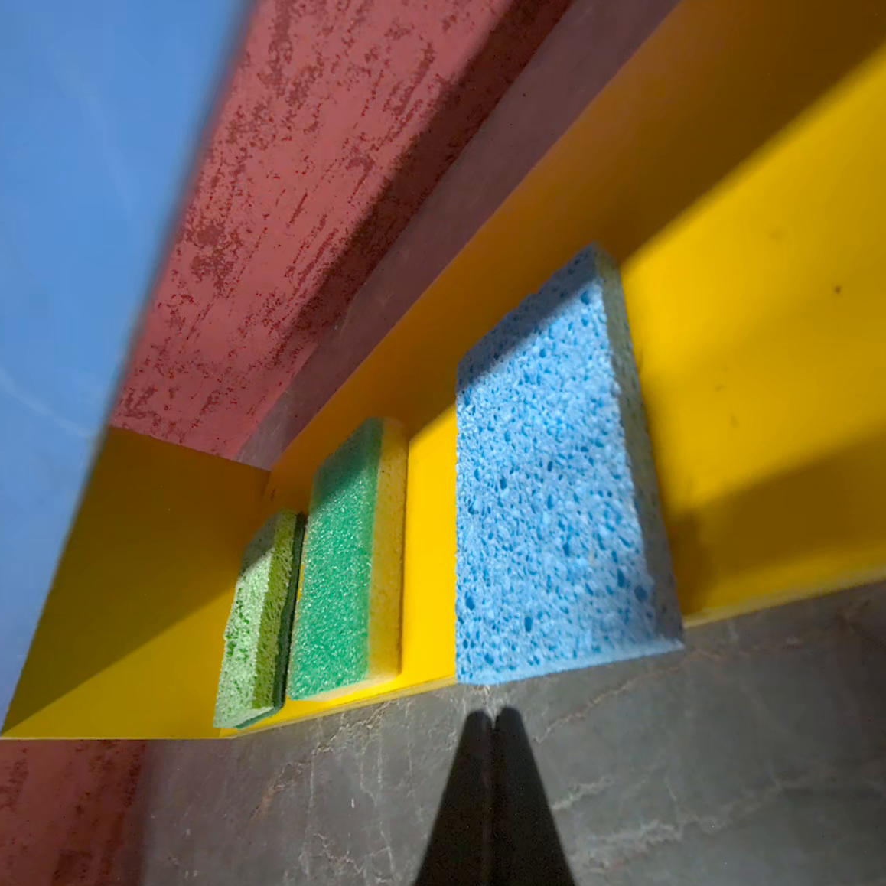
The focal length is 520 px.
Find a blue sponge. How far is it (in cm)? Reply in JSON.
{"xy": [568, 594], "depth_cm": 13.7}
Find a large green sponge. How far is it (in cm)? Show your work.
Pixel: (349, 607)
Endpoints: (343, 695), (354, 432)
Apparent size = sqrt((354 - 343)**2 + (695 - 432)**2) = 263 px
Actual size ~ 11.3 cm
Depth = focal length * actual size / apparent size = 520 * 11.3 / 263 = 22.3 cm
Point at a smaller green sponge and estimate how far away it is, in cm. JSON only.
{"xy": [257, 633], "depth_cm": 29.8}
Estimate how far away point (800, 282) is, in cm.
12.4
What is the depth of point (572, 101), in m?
0.252
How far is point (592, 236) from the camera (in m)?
0.191
